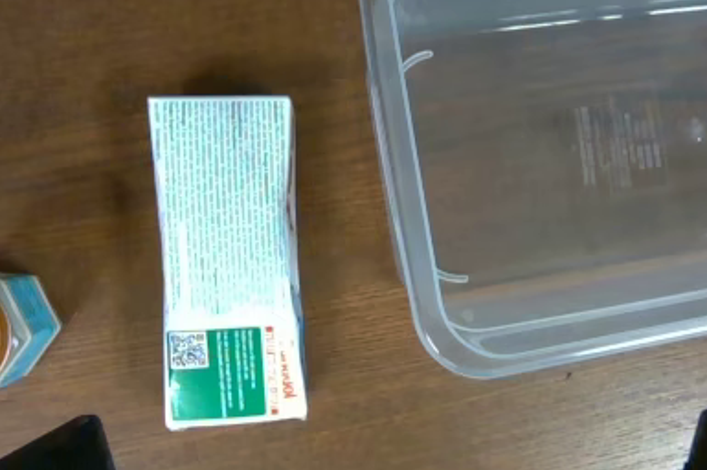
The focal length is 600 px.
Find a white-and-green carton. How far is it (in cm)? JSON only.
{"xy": [223, 138], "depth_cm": 21.4}
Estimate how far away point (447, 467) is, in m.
0.257
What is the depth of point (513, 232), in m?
0.264
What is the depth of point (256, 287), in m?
0.216
